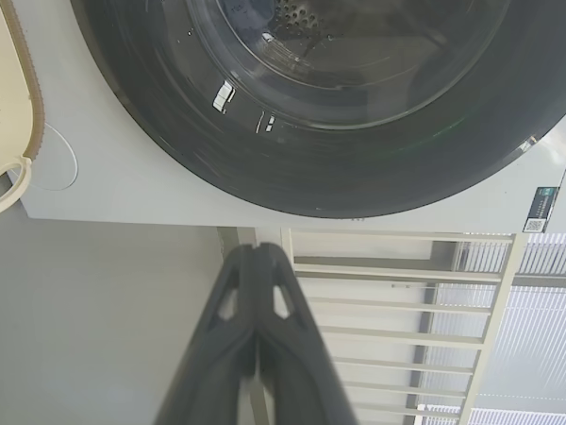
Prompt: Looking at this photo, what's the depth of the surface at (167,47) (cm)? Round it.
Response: 40

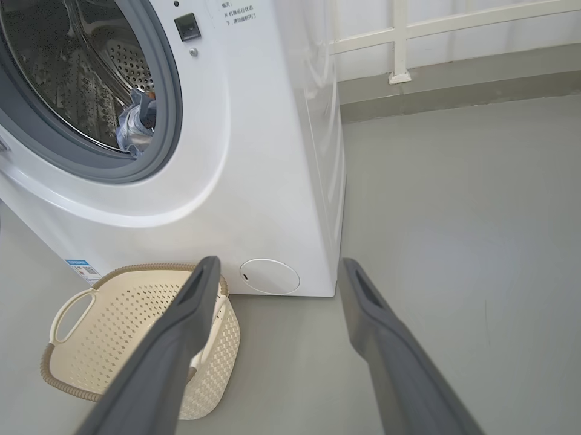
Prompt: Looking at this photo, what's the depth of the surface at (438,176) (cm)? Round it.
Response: 72

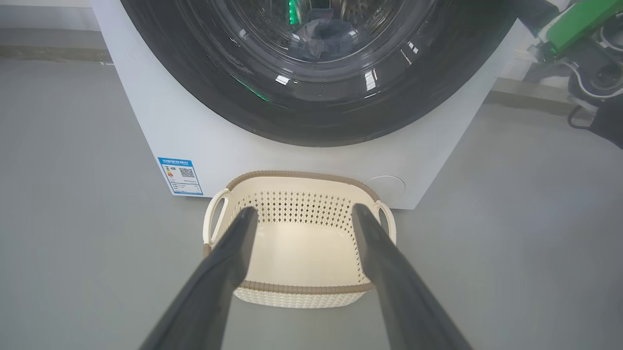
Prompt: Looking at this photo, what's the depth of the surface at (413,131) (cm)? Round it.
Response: 40

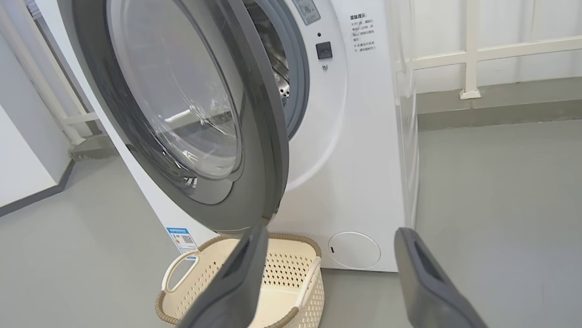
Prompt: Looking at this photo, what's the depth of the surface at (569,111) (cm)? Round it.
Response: 95

